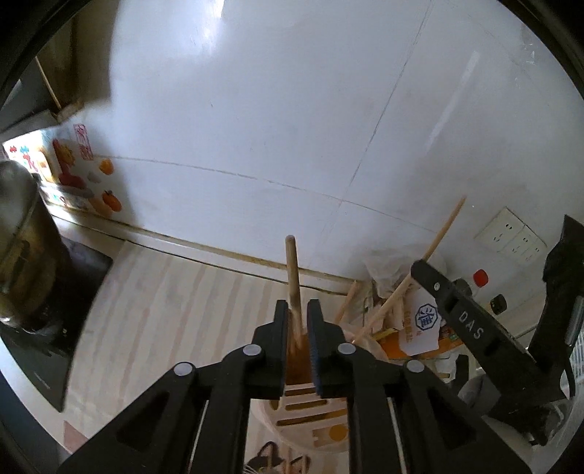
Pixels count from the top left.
Prompt: Which of the two, the point at pixel x=292, y=109 or the surface at x=264, y=303, is further from the camera? Tell me briefly.
Response: My answer is the surface at x=264, y=303.

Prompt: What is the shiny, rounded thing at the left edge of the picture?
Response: A dark metallic pot or container

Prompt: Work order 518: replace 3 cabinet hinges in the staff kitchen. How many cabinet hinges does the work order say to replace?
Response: 3 hinges

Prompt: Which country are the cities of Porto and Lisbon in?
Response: Porto and Lisbon are both in Portugal.

Prompt: Distance of the surface at x=313, y=288 relative to the wooden spatula at pixel x=292, y=269? Round it. Tell me briefly.
Response: Roughly 0.34 m in a straight line.

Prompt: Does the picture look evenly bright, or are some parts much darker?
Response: Some parts are much darker

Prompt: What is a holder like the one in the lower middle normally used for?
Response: Keeping kitchen utensils upright

Prompt: Depth-wise, how much farther is the surface at x=313, y=288 than the surface at x=364, y=127? Round it. Tell me briefly.
Response: Something like 0.26 m.

Prompt: Please report the distance between the lens and the wooden spatula at pixel x=292, y=269. Round it. Tell me briefly.
Response: Depth: 0.13 m.

